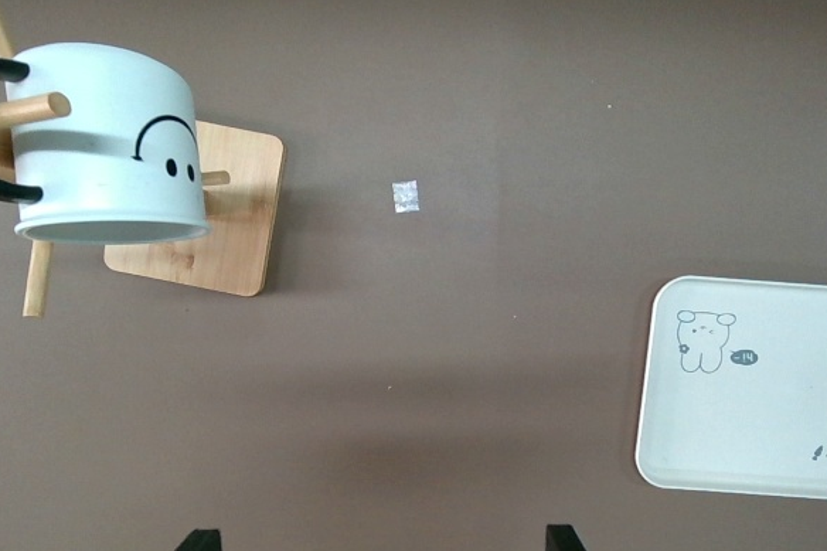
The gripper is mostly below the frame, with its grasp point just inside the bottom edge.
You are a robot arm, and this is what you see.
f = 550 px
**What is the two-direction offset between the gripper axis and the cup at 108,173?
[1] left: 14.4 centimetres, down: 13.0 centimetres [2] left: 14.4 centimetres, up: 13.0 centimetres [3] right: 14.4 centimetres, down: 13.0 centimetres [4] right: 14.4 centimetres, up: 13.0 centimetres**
2

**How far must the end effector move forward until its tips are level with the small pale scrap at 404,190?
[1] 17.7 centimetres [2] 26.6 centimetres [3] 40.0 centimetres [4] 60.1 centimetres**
3

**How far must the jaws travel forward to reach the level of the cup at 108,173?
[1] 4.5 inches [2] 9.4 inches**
1

